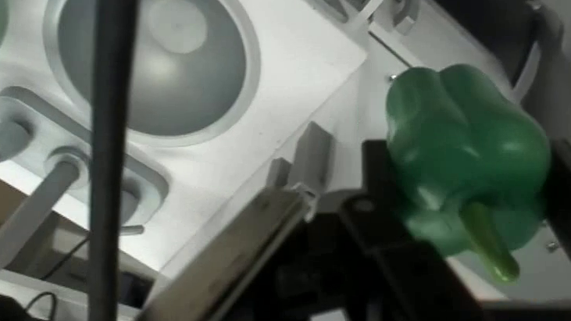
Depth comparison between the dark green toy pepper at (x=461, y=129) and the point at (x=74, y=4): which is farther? The point at (x=74, y=4).
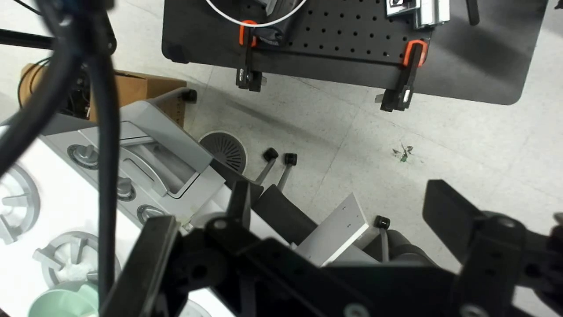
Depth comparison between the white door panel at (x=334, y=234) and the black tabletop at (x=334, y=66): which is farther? The white door panel.
